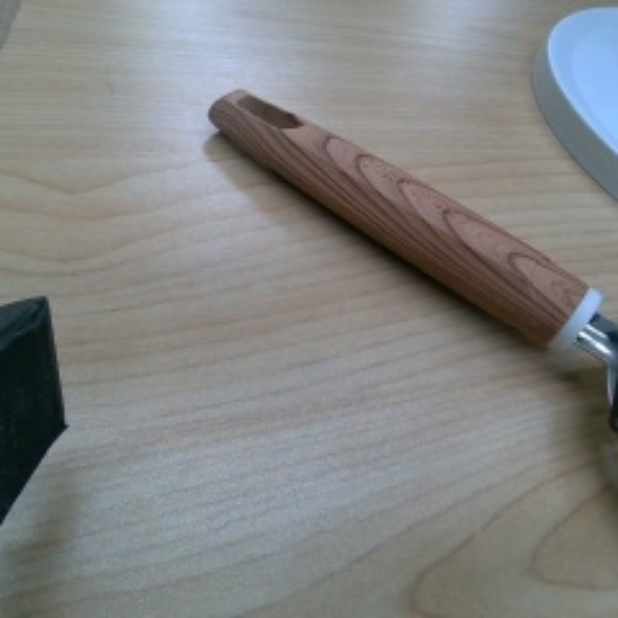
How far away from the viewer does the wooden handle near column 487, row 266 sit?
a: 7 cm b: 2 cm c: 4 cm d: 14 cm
d
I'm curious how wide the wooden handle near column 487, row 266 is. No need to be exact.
2 cm
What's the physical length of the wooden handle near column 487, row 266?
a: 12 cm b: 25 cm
a
